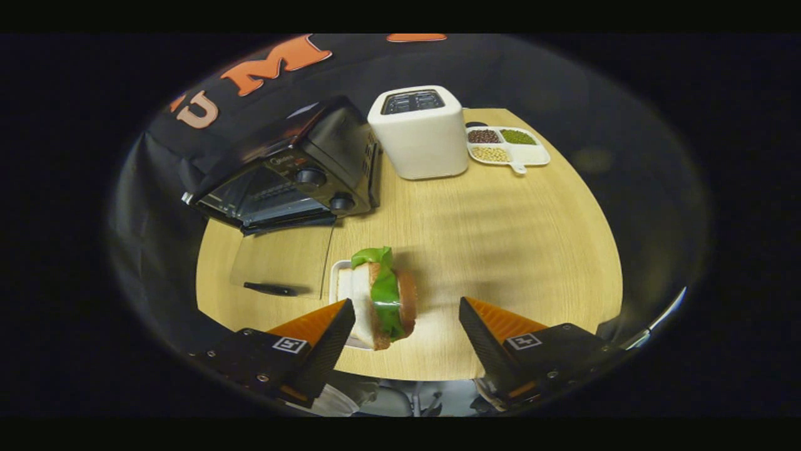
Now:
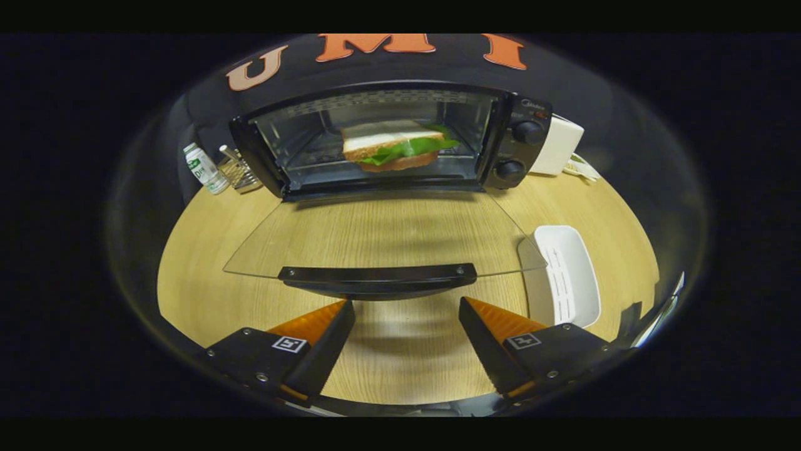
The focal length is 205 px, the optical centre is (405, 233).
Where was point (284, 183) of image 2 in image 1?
[239, 224]
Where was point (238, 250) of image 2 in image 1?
[231, 266]
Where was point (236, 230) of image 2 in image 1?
[230, 252]
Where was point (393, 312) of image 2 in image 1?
[284, 304]
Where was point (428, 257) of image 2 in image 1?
[302, 272]
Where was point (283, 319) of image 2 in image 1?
[249, 304]
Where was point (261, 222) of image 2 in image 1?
[239, 247]
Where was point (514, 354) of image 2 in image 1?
on the gripper
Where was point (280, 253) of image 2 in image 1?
[247, 268]
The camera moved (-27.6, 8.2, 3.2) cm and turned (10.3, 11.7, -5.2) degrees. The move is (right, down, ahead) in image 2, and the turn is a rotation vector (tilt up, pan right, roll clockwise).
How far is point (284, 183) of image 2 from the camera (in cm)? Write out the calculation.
In image 1: (239, 224)
Lens distortion: too large to triangulate
Depth by eye: about 24.8 cm
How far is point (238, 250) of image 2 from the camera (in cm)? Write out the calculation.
In image 1: (231, 266)
Lens distortion: too large to triangulate
Depth by eye: about 23.3 cm
